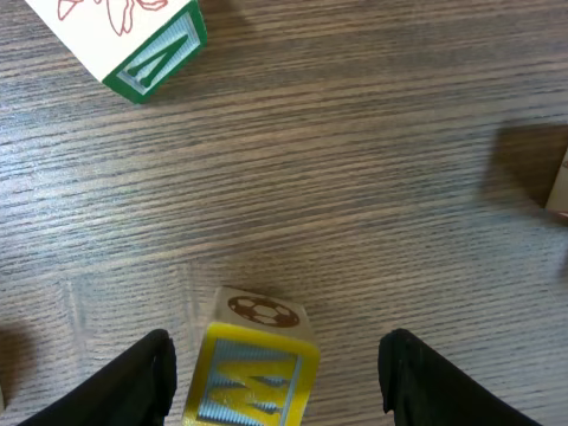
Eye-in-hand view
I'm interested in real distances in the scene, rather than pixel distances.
[request] From pixel [116, 230], how far is pixel [539, 404]?
[reply] Around 16.2cm
[request] What's the z-distance of pixel [130, 62] from the camera?
[reply] Around 9.2cm
[request] Judging from the image, how far is pixel [251, 68] from pixel [227, 104]?
[reply] Around 1.4cm
[request] How far is pixel [214, 163] to pixel [130, 62]?
[reply] Around 4.1cm
[request] i need the depth for pixel [539, 404]
[reply] Around 14.0cm
[request] Pixel [113, 336] is how far from the camera?
[reply] Around 12.7cm
